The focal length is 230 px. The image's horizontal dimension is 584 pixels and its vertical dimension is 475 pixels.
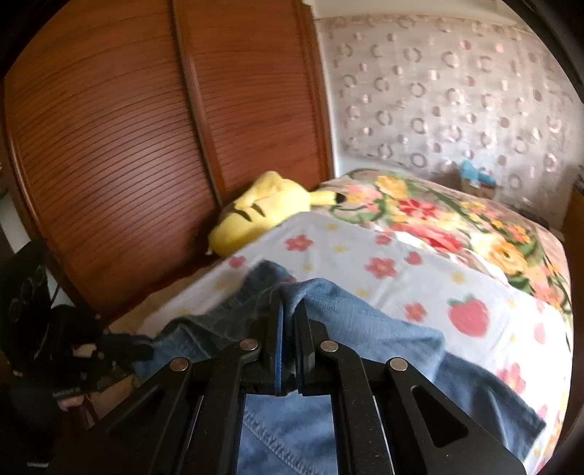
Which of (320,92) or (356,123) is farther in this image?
(356,123)

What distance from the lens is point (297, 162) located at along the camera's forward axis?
112.5 cm

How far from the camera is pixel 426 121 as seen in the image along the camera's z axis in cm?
136.9

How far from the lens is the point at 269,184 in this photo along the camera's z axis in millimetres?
732

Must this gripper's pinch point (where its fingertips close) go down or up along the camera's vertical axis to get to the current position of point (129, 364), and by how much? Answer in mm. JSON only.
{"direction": "down", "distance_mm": 64}

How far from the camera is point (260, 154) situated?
935 mm

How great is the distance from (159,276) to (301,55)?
4.113 ft

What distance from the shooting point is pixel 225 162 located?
2.704 ft

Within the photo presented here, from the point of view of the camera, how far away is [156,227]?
737mm

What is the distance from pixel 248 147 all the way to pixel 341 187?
0.518 m

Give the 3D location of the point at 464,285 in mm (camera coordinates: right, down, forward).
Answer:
(295, 71, 280)

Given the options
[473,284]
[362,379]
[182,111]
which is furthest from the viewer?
[182,111]

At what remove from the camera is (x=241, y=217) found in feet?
2.211

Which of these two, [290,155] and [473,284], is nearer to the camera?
[473,284]

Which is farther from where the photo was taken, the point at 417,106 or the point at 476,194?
the point at 417,106

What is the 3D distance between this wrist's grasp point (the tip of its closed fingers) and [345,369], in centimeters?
6.7

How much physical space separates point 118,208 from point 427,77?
83.17 inches

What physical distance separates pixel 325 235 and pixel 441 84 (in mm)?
1757

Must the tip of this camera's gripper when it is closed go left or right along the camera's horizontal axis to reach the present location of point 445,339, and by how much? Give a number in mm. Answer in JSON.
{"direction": "right", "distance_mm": 213}

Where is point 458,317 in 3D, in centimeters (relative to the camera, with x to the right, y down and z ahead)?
(25.2, 10.9, 24.1)

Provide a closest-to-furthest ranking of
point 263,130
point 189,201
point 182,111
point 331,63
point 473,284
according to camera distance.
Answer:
point 473,284 < point 182,111 < point 189,201 < point 263,130 < point 331,63

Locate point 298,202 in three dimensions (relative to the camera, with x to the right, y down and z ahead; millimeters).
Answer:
(44, -139, 776)

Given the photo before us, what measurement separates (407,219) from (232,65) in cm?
99.2

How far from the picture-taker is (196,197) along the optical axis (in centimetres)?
82.6

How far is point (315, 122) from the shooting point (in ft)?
3.682

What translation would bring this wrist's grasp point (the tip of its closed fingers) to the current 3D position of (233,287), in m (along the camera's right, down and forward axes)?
(-0.090, 0.042, 0.246)

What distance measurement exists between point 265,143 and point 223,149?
216mm
